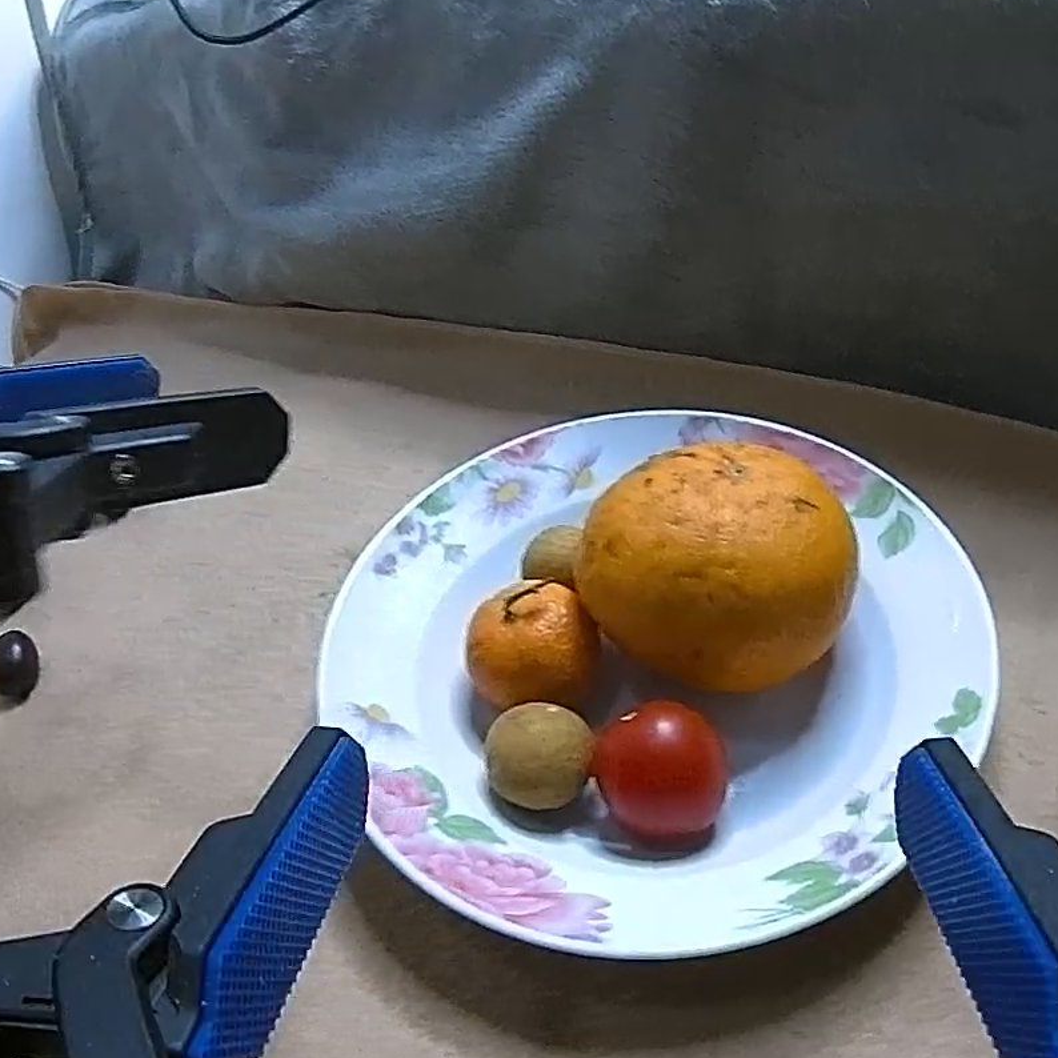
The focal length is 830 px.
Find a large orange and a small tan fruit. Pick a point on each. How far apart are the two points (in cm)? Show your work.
Large orange: at (718, 556), depth ≈ 18.8 cm
Small tan fruit: at (540, 748), depth ≈ 19.0 cm
Offset in the image plane ≈ 6.2 cm
Depth offset = 19.0 - 18.8 = 0.2 cm
Straight-line distance = sqrt(offset in the image plane^2 + depth offset^2) = sqrt(6.2^2 + 0.2^2) = 6.2 cm
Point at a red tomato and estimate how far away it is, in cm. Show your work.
Position in the image: (658, 766)
Edge pixels: (629, 711), (698, 833)
Apparent size = sqrt((698 - 629)^2 + (833 - 711)^2) = 140 px
Actual size ≈ 3.3 cm
Distance = focal length * actual size / apparent size = 830 * 3.3 / 140 = 19.6 cm
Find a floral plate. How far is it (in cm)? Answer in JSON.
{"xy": [800, 844], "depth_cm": 17.5}
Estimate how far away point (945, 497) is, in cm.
26.6
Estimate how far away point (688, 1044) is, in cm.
15.8
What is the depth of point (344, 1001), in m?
0.167
